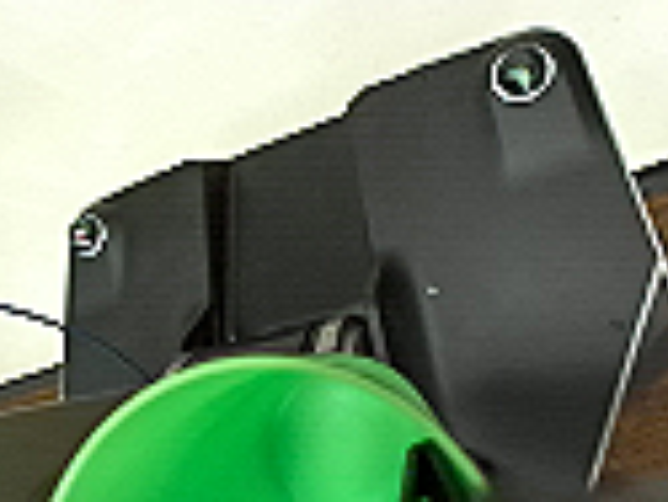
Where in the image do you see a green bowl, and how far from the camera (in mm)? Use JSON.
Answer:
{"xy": [264, 435], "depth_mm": 171}

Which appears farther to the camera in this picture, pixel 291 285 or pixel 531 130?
pixel 291 285

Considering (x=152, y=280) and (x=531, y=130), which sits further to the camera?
(x=152, y=280)

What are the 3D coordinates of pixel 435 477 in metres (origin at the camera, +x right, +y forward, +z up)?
(0.023, 0.107, -0.051)

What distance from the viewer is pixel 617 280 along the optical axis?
14.01 inches

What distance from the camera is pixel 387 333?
38.9cm

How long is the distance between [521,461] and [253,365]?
0.978 feet

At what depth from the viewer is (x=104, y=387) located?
0.565m

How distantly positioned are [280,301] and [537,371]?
0.880 ft

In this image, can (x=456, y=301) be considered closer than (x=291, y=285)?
Yes

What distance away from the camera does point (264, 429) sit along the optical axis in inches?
6.73

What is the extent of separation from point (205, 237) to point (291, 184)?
0.113 m

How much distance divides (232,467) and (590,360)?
0.293m

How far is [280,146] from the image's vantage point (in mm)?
594

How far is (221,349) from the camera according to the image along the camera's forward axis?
46.2 cm

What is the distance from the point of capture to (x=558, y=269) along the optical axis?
1.237 feet

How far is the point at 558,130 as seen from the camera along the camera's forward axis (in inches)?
15.78

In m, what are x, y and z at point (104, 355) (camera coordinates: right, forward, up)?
(-0.261, 0.576, -0.120)
